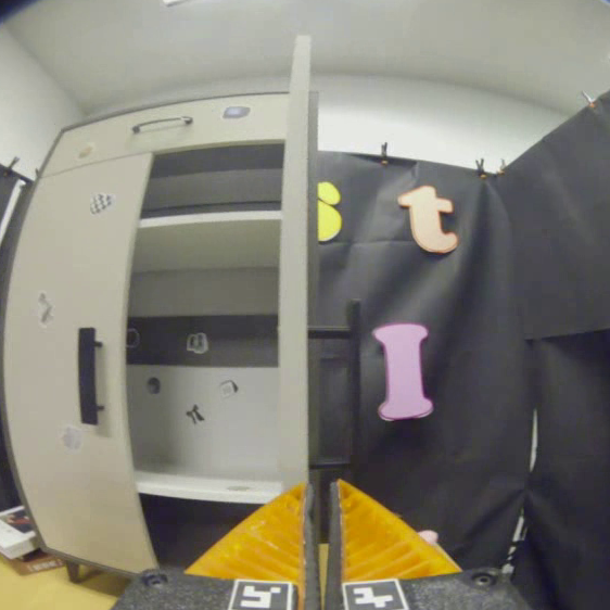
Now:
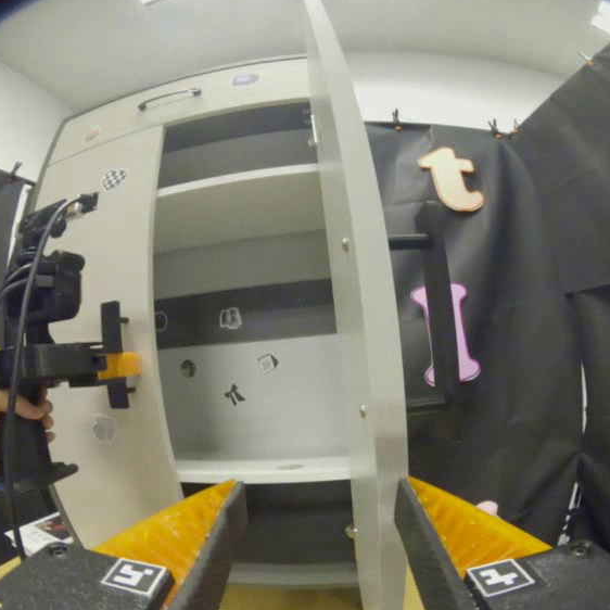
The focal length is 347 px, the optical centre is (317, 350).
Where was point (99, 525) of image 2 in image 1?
[61, 524]
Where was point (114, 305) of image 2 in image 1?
[90, 331]
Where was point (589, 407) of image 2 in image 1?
[539, 449]
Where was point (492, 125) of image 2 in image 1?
[479, 164]
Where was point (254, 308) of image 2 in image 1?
[220, 336]
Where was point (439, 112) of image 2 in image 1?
[429, 147]
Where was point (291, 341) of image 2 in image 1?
[252, 369]
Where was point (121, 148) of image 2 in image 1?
[110, 171]
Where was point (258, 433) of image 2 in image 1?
[214, 453]
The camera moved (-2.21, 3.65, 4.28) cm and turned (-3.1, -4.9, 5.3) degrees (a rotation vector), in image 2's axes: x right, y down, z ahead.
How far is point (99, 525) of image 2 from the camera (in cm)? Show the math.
Same point in image 1: (61, 524)
Lens distortion: too large to triangulate
Estimated depth ≈ 41.8 cm
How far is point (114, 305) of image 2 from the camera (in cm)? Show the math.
Same point in image 1: (90, 331)
Lens distortion: too large to triangulate
Estimated depth ≈ 35.8 cm
